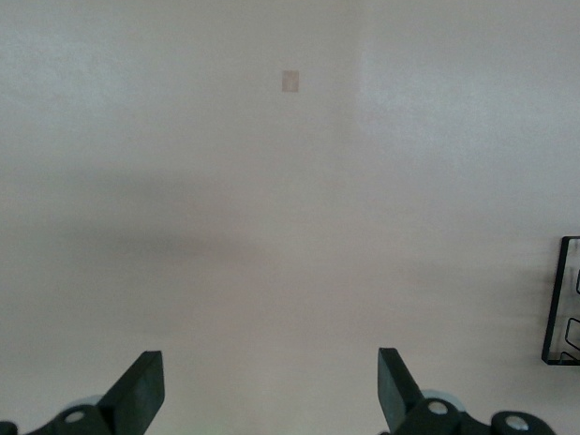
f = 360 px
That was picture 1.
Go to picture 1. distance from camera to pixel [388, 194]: 559 mm
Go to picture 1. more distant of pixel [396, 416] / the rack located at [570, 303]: the rack located at [570, 303]
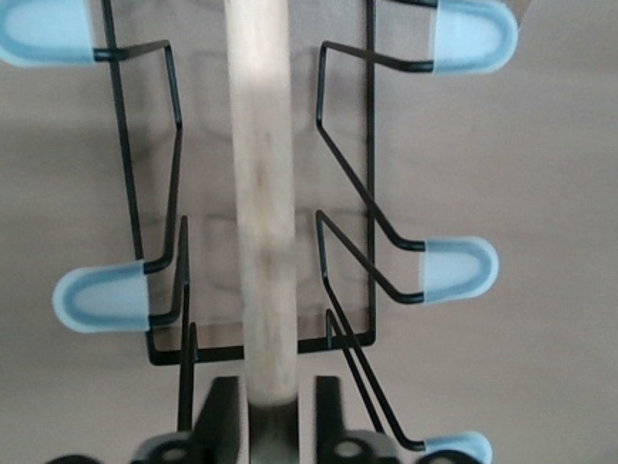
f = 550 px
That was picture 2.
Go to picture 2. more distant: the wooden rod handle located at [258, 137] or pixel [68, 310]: pixel [68, 310]
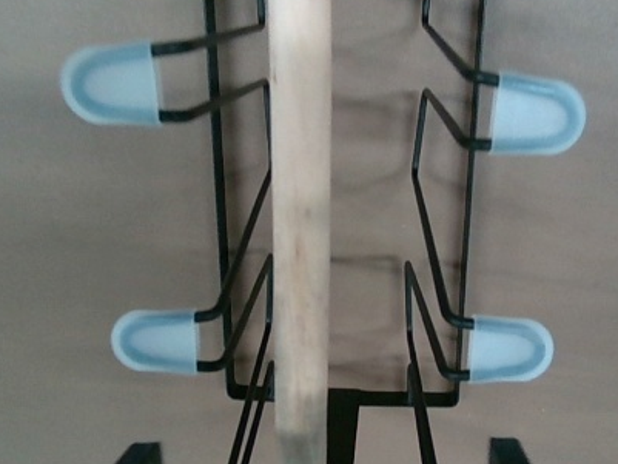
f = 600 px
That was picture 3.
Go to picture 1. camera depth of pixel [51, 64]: 520 mm
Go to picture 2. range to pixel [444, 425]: 377 mm
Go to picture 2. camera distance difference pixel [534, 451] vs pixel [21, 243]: 96 mm
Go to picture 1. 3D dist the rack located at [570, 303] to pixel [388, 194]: 367 mm
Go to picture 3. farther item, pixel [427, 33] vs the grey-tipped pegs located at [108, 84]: pixel [427, 33]
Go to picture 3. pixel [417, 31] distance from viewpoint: 282 mm
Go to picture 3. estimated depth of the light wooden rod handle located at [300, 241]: 135 mm
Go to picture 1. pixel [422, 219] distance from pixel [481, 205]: 95 mm
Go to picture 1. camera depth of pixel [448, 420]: 97 mm
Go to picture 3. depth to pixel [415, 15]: 280 mm
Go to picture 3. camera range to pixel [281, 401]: 149 mm
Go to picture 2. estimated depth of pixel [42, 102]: 275 mm
